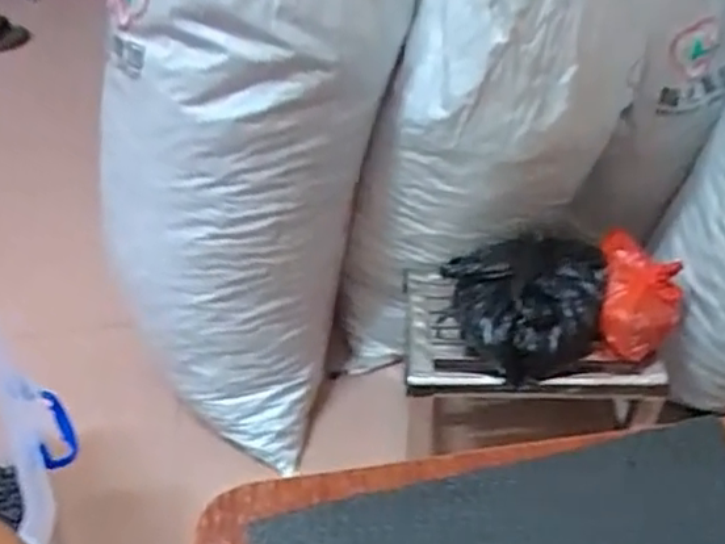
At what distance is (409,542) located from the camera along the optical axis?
0.354 m

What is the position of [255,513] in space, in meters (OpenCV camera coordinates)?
(-0.051, 0.115, 0.382)

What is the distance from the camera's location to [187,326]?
0.936 metres

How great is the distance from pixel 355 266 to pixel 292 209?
0.777ft

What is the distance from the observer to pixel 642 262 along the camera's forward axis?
905 mm

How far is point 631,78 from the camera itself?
2.673ft

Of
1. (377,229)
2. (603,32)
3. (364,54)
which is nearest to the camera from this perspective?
(603,32)

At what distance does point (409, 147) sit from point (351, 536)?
62.1 centimetres

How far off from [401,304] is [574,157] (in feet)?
1.177

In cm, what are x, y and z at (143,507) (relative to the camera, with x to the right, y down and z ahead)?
(-27.0, 29.2, 100.1)

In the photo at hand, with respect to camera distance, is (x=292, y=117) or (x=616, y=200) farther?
(x=616, y=200)

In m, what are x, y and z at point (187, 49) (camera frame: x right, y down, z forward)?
(-0.175, -0.223, 0.791)

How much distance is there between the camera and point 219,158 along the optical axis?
829 mm

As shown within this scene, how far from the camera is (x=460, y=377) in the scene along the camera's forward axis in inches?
34.40

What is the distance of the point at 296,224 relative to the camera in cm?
91.6

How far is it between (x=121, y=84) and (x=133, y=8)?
3.63 inches

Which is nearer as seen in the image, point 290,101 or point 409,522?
point 409,522

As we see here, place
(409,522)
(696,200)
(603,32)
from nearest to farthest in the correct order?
(409,522), (603,32), (696,200)

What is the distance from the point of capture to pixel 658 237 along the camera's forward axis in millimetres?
988

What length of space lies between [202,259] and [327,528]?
571 mm

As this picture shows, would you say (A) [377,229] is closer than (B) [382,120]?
No

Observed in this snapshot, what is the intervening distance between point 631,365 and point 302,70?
48.5cm

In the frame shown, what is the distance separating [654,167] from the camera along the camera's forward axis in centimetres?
101.4
